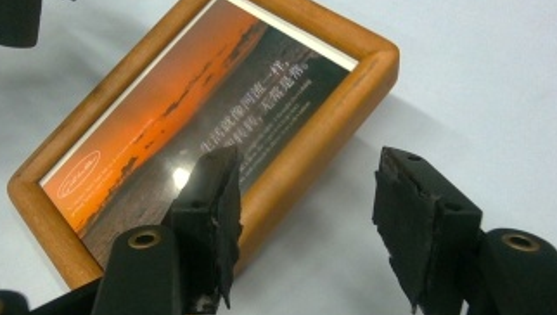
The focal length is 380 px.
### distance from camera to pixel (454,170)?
7.7 in

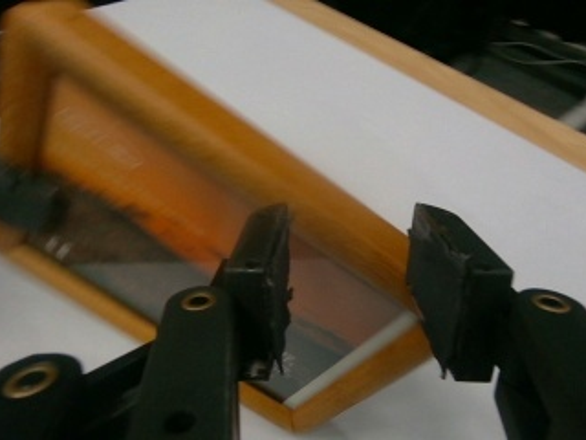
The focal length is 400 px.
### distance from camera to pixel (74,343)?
9.1 in

